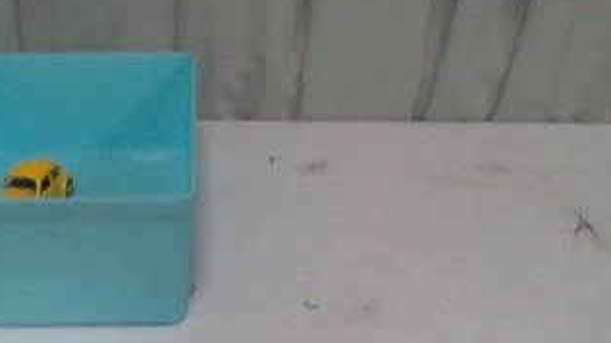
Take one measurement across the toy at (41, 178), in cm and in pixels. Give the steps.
Real size ≈ 5.5 cm
Edges: (4, 178), (70, 178)
Size in the image = 70 − 4 = 66 px
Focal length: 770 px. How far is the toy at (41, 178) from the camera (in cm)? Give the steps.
Depth = focal length × real size / size in the image = 770 × 5.5 / 66 = 64.2 cm
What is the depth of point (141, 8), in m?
0.735
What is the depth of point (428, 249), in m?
0.613
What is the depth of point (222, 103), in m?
0.772
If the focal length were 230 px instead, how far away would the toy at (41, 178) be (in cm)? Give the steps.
Depth = focal length × real size / size in the image = 230 × 5.5 / 66 = 19.2 cm
